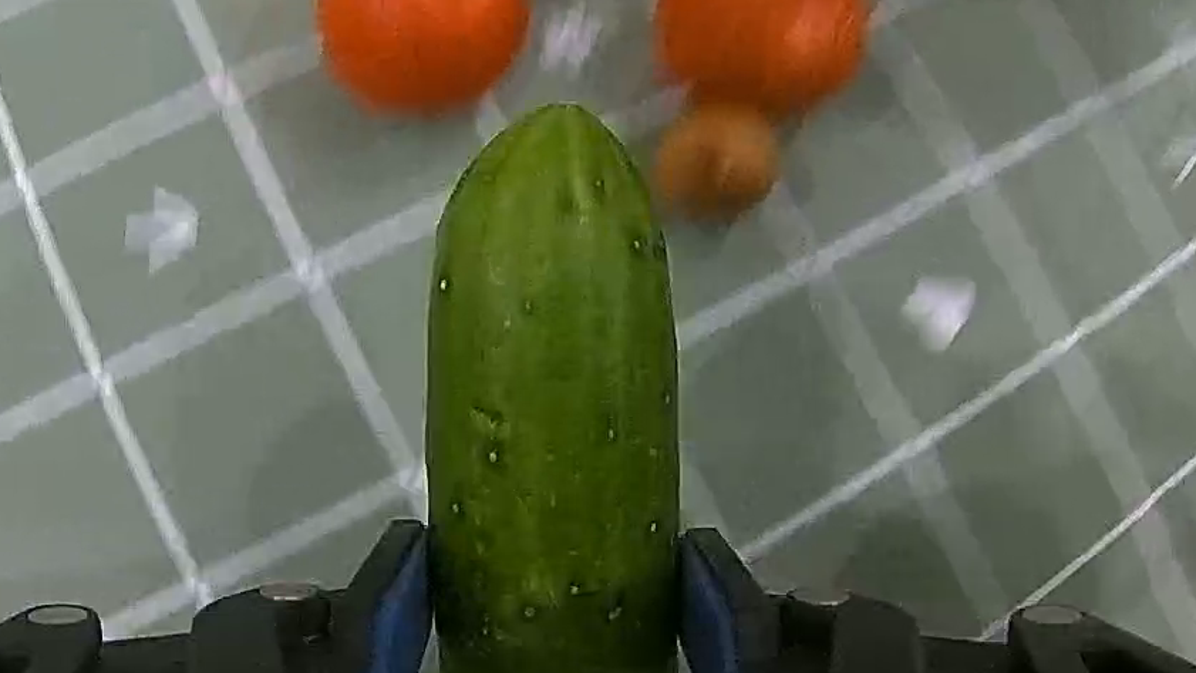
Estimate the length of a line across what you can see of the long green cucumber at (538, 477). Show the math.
Real size ≈ 3.2 cm
Opposite edges: (426, 479), (680, 475)
Size in the image = √((680 - 426)² + (479 - 475)²) = 254 px
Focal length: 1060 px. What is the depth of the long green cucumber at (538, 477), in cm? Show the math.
Depth = focal length · real size / size in the image = 1060 · 3.2 / 254 = 13.4 cm
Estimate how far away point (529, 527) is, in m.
0.127
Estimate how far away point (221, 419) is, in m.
0.209
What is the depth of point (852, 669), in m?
0.087
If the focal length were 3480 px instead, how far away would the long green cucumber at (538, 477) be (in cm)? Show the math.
Depth = focal length · real size / size in the image = 3480 · 3.2 / 254 = 43.8 cm
